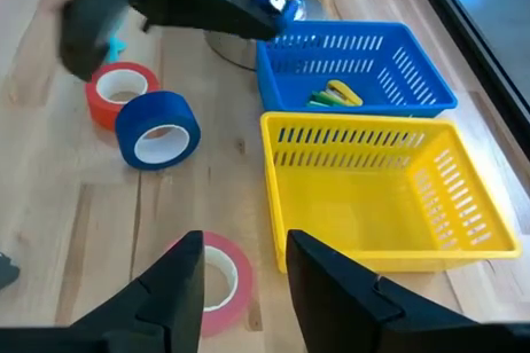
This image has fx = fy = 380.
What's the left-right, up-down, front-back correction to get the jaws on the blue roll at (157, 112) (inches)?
left 2.1, up 0.5, forward 6.5
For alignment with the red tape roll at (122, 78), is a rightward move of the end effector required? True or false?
False.
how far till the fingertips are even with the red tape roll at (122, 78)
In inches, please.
9.7
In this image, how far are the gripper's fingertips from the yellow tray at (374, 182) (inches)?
9.4
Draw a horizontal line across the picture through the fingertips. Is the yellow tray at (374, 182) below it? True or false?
False.
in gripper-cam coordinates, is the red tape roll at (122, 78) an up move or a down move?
up
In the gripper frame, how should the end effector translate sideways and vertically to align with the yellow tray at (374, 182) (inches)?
right 4.7, down 2.0
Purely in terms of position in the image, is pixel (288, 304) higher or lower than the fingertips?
Lower.
